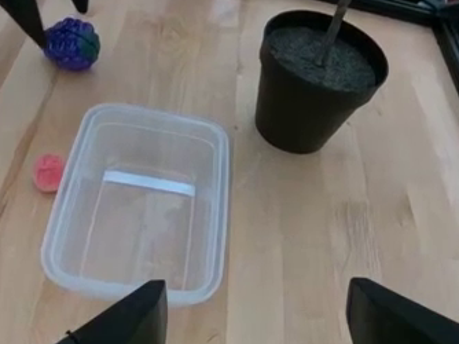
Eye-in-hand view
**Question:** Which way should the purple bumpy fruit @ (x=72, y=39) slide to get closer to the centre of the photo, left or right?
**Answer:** right

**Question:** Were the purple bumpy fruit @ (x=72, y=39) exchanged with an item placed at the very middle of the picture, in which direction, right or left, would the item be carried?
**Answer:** left

